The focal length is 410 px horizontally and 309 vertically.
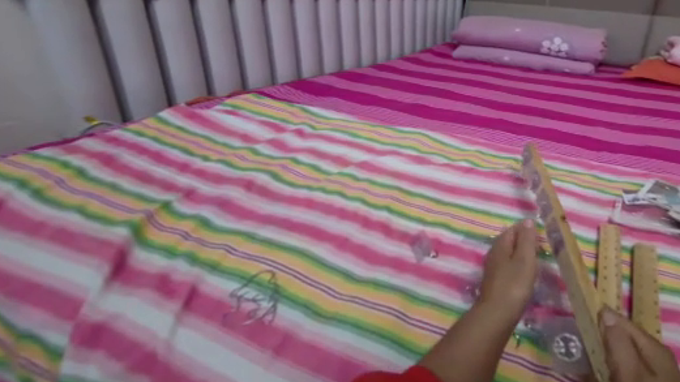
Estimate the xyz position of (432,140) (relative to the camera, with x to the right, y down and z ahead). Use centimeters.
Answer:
(19.3, -13.7, 94.0)

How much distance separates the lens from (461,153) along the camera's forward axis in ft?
2.88

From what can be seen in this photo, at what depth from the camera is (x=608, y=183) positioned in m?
0.71

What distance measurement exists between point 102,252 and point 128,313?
0.13m

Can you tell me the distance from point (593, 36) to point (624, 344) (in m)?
1.61

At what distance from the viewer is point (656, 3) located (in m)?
1.40

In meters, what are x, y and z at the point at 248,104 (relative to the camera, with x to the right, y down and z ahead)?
(-0.236, -0.295, 1.167)

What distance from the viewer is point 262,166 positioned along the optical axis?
2.937 feet

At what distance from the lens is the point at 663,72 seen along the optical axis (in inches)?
48.49

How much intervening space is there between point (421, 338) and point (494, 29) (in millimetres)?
1603

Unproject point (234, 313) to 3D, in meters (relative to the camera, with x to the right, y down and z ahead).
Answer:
(-0.102, 0.167, 0.606)

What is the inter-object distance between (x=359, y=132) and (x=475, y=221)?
1.469 ft

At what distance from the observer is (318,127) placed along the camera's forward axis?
1.05m

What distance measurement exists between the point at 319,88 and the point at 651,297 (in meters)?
1.14

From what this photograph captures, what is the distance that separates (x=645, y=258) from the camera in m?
0.54

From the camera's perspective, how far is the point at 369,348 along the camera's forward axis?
21.00 inches

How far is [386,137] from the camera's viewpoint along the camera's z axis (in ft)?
3.18

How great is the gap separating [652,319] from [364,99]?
1008 mm
